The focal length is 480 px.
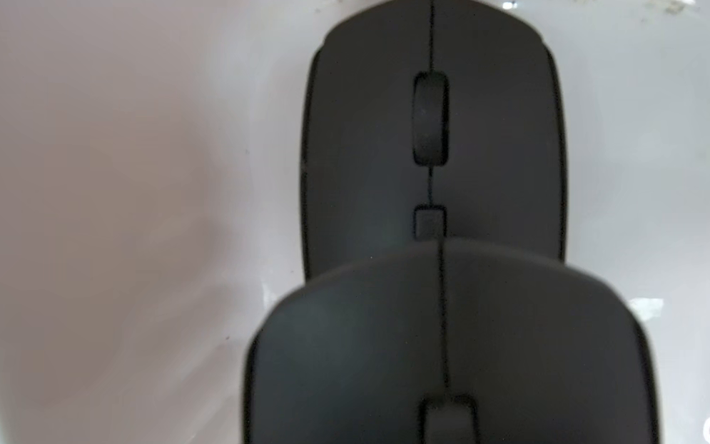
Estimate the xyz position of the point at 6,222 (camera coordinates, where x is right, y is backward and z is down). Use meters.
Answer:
(-0.047, -0.080, 0.001)

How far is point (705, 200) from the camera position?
10.5cm

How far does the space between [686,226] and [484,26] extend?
0.232ft

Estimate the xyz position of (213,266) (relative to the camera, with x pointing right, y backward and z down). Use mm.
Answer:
(-32, -128, 11)

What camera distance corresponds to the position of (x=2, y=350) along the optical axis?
0.265 ft

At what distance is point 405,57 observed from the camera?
0.095 meters

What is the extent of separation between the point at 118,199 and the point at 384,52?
5.5 cm

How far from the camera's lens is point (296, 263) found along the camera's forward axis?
13.2cm

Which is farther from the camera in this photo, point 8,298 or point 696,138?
point 696,138

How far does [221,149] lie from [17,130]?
0.150ft

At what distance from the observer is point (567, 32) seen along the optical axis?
104mm

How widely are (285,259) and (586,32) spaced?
91mm

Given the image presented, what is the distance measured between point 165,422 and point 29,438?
1.27 inches

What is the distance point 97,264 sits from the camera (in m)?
0.095

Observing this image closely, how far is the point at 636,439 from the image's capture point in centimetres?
5.1

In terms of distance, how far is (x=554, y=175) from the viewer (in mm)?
91

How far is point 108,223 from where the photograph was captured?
9.7 centimetres

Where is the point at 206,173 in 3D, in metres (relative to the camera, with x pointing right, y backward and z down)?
(-0.032, -0.122, -0.010)
